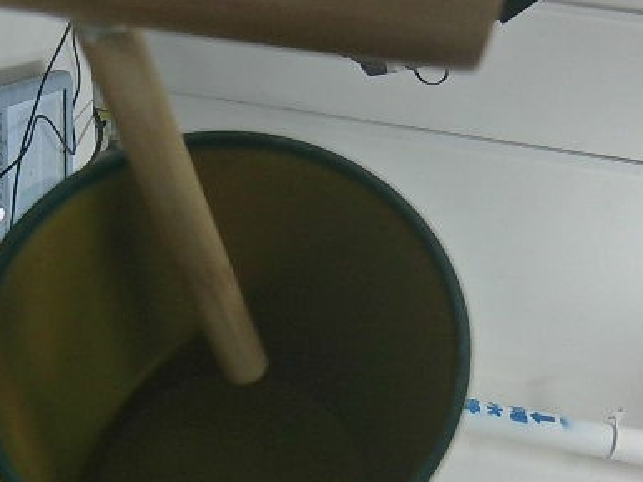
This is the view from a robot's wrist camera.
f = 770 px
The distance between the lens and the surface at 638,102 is 91.8 inches.
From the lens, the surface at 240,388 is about 7.5 inches away.
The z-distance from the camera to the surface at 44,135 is 34.3 inches.
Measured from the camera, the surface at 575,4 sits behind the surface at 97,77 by 82.2 inches.
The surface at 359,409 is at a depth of 6.8 inches.
